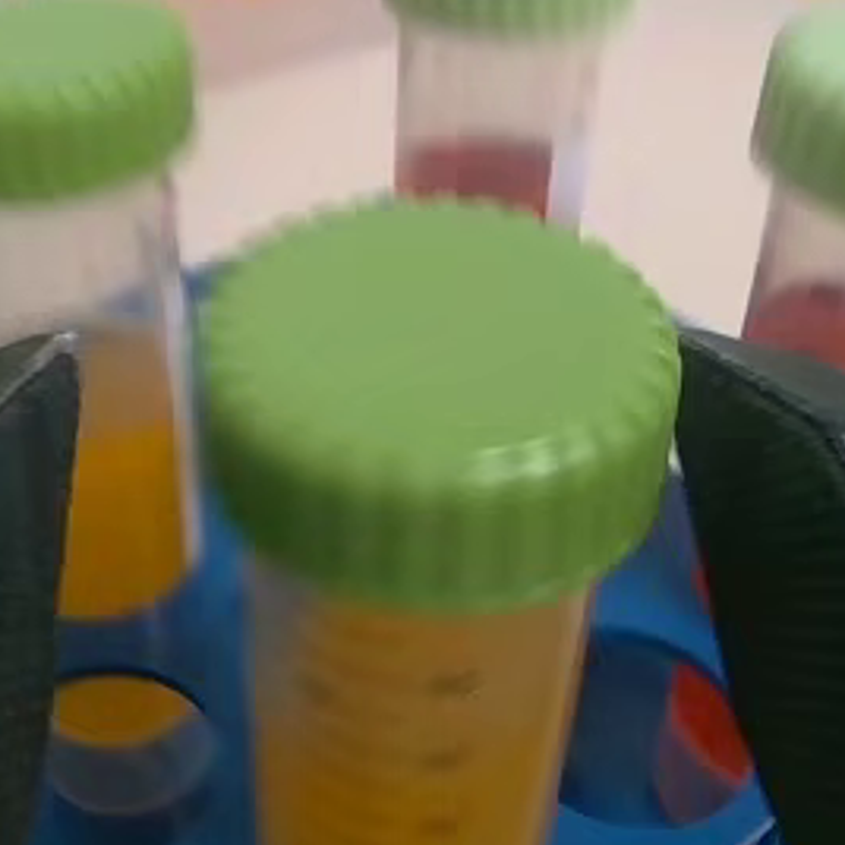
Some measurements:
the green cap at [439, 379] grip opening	0.03 m
